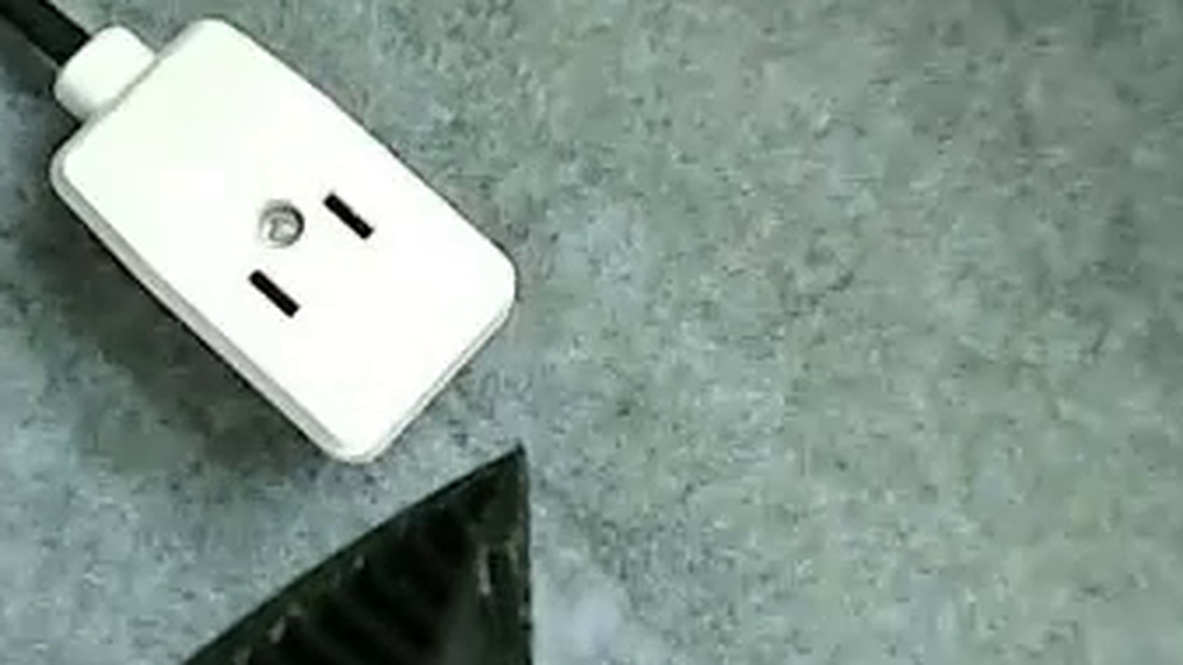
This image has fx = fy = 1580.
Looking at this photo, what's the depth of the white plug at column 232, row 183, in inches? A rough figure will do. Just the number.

7

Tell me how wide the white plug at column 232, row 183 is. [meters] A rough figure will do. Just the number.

0.03

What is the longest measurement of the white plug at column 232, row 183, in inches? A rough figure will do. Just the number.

2

